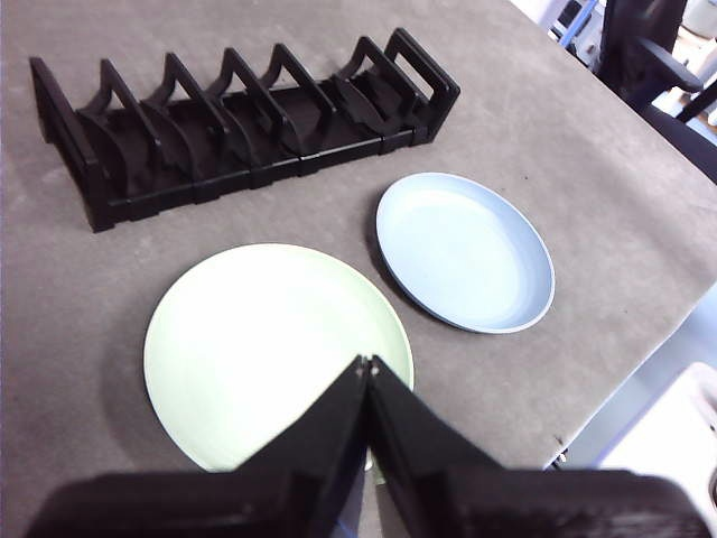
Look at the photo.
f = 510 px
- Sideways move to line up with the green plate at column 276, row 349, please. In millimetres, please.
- left 72 mm
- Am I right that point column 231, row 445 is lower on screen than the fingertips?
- yes
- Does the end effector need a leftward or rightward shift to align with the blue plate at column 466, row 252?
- right
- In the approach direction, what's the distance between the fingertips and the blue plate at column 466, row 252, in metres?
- 0.400 m
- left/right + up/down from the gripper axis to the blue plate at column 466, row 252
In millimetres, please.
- right 106 mm, then down 101 mm
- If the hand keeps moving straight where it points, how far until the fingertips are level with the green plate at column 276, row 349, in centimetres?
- 23.9 cm
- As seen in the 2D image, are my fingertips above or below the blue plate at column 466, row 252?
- below
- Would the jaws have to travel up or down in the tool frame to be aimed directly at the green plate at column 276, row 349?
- down
